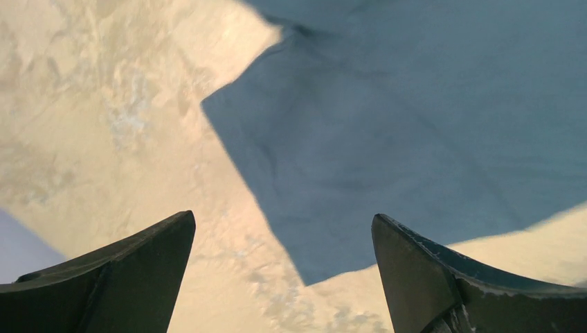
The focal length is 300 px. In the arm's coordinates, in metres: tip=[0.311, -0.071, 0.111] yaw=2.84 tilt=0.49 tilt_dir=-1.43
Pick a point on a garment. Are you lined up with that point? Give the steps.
Garment: at (406, 114)
Where the gripper would land: (315, 151)
Gap right in the picture ~ 0.065 m
Gap up in the picture ~ 0.033 m
Picture right, in the arm's axes = (cos(yaw), sin(yaw)) = (cos(2.84), sin(2.84)) = (-0.955, 0.297)
Picture up, in the arm's axes = (-sin(yaw), cos(yaw)) = (-0.297, -0.955)
Move = gap right * picture right + gap up * picture up = 0.065 * (-0.955, 0.297) + 0.033 * (-0.297, -0.955) = (-0.072, -0.012) m
Target = tip + move = (0.311, -0.071) + (-0.072, -0.012) = (0.239, -0.083) m
Length of the move = sqrt((-0.072)**2 + (-0.012)**2) = 0.073 m
Lined up (within 0.02 m)? 0.073 >= 0.02, so no
